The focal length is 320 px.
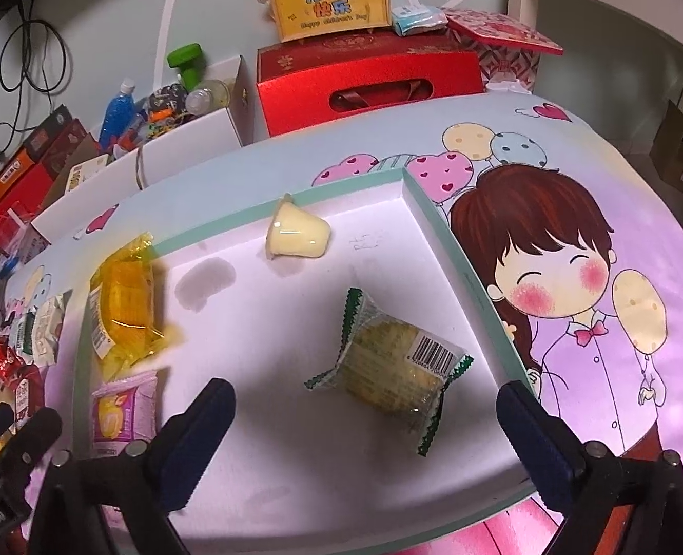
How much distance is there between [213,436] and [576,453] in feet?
0.348

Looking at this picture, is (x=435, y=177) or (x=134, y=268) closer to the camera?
(x=134, y=268)

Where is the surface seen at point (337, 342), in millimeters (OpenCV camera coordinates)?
(-3, 40, 192)

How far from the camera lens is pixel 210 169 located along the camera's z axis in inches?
13.14

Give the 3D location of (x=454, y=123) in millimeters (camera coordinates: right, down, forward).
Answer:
(119, -167, 297)

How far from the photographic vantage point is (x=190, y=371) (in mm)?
195

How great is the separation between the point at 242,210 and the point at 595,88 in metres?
1.165

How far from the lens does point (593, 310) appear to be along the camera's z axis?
16.1cm

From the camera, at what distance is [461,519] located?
0.111 m

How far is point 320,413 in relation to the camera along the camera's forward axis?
0.556 feet

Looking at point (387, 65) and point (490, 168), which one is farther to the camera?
point (387, 65)

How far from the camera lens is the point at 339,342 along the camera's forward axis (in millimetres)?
192

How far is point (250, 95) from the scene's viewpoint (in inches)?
20.13

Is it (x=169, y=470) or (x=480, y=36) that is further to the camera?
(x=480, y=36)

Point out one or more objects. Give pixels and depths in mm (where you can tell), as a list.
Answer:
- clear green-edged cake packet [394,374]
- purple packet [119,409]: 149 mm
- yellow packet [124,302]: 189 mm
- jelly cup [299,235]: 210 mm

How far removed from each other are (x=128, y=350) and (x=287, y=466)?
0.429 ft

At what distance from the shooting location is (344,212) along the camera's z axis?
25.1cm

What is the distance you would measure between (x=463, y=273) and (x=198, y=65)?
651 millimetres
